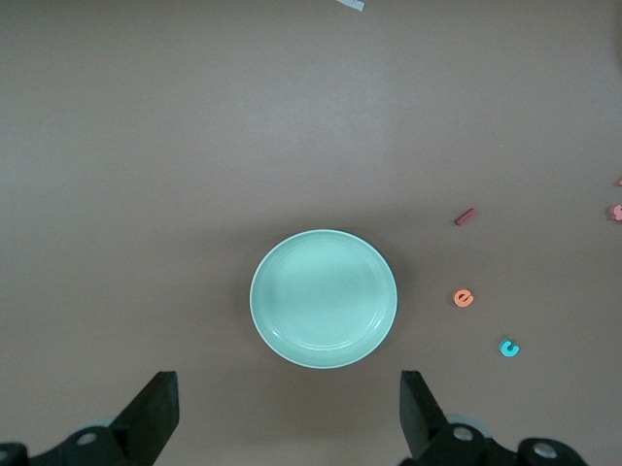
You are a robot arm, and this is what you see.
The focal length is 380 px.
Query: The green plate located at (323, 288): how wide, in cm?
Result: 19.5
